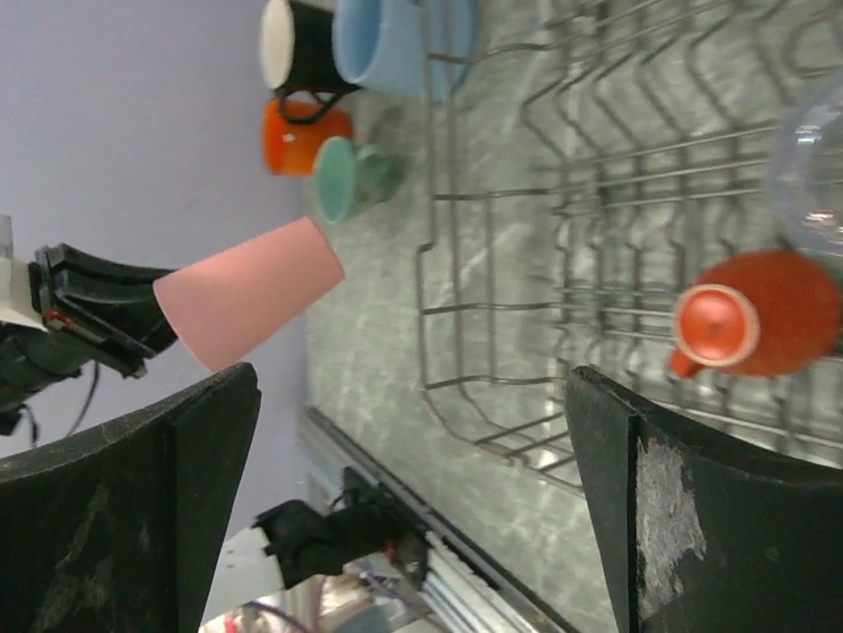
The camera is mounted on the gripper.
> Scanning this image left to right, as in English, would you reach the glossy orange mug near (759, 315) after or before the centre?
after
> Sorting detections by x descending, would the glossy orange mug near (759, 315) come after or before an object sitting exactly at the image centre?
before
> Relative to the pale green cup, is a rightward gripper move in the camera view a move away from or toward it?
away from
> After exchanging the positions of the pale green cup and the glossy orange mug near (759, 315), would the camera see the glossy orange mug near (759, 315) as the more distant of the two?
yes
